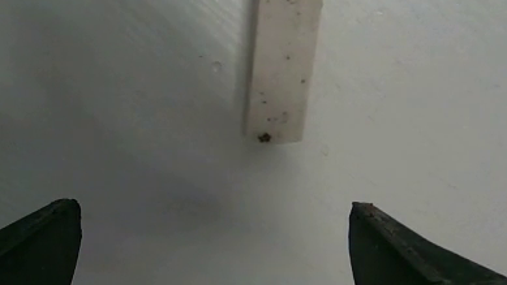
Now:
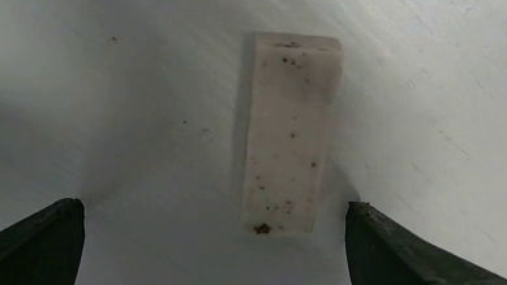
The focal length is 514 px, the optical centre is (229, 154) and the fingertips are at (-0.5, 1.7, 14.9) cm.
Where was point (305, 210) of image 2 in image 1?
[297, 119]
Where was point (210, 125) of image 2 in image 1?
[220, 58]
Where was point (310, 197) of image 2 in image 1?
[301, 108]
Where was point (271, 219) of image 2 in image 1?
[271, 128]
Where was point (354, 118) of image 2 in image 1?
[329, 48]
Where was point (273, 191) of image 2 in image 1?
[272, 105]
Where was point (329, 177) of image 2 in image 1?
[311, 97]
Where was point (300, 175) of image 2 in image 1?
[293, 90]
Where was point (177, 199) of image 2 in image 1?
[192, 123]
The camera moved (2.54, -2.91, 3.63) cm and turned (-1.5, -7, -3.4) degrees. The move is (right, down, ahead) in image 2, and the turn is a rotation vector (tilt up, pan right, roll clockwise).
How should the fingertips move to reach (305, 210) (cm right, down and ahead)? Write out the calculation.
Match in image 1: (297, 119)
Lens distortion: small
Without the rotation = (297, 119) rotated by (1.5, 7, 3.4) degrees = (365, 111)
Disparity in y = 111 - 210 = -99 px
Pixels from centre = 111 - 154 = -43 px
Depth = (focal length * move down - pixels from centre * move ahead) / disparity = (514 * (-2.91) - (-43) * 3.63) / (-99) = (-1495.74 - (-156.09)) / (-99) = -1339.65 / (-99) = 13.5 cm
Right of the camera = (x - centre x) * depth / focal length = (305 - 229) * 13.5 / 514 = 2.0 cm
Down from the camera = (y - centre y) * depth / focal length = (210 - 154) * 13.5 / 514 = 1.5 cm
From the fingertips = (right, down, depth) - fingertips = (2.0, 1.5, 13.5) - (-0.5, 1.7, 14.9) = (2.5, -0.2, -1.4) cm
Between the fingers? maybe
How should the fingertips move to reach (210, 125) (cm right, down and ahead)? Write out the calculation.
Match in image 1: (220, 58)
Lens distortion: small
Without the rotation = (220, 58) rotated by (1.5, 7, 3.4) degrees = (289, 45)
Disparity in y = 45 - 125 = -80 px
Pixels from centre = 45 - 154 = -109 px
Depth = (focal length * move down - pixels from centre * move ahead) / disparity = (514 * (-2.91) - (-109) * 3.63) / (-80) = (-1495.74 - (-395.67)) / (-80) = -1100.07 / (-80) = 13.8 cm
Right of the camera = (x - centre x) * depth / focal length = (210 - 229) * 13.8 / 514 = -0.5 cm
Down from the camera = (y - centre y) * depth / focal length = (125 - 154) * 13.8 / 514 = -0.8 cm
From the fingertips = (right, down, depth) - fingertips = (-0.5, -0.8, 13.8) - (-0.5, 1.7, 14.9) = (0.0, -2.5, -1.1) cm
Between the fingers? no
